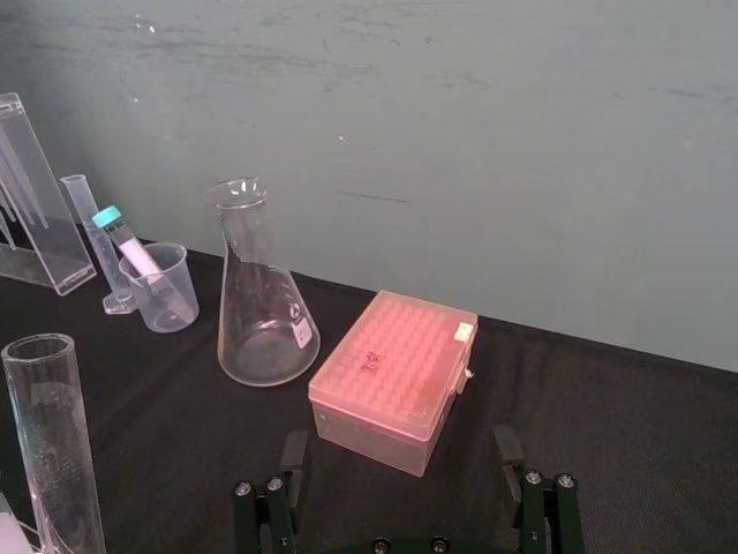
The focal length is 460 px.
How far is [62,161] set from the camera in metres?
0.950

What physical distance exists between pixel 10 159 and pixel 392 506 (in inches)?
16.81

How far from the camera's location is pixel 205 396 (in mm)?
352

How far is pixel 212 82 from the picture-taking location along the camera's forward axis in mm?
697

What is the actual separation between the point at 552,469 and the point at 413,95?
47.0 centimetres

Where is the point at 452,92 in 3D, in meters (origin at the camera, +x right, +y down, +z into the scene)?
(0.098, -0.239, 0.564)

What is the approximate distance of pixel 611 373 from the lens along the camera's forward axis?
36.2 cm

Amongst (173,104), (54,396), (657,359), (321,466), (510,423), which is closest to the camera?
(54,396)

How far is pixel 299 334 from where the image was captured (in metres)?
0.348

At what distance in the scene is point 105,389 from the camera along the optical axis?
0.359 m

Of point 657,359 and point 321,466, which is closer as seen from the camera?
point 321,466

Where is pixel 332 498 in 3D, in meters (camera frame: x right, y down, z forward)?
(-0.026, 0.134, 0.283)

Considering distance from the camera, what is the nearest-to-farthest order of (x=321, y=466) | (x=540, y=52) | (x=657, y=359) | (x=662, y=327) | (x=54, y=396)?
(x=54, y=396)
(x=321, y=466)
(x=657, y=359)
(x=540, y=52)
(x=662, y=327)

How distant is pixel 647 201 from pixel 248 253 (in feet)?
1.568

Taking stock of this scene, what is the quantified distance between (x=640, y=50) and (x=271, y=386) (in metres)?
0.493

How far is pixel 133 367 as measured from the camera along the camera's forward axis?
377 mm

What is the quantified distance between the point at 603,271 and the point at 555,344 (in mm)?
273

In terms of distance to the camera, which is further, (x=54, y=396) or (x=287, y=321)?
(x=287, y=321)

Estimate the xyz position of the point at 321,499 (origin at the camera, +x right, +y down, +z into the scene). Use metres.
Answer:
(-0.033, 0.134, 0.282)

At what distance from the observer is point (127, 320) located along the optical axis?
429 millimetres

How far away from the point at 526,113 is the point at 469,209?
0.147m

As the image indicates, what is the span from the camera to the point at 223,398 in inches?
13.75

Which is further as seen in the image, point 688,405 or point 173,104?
point 173,104
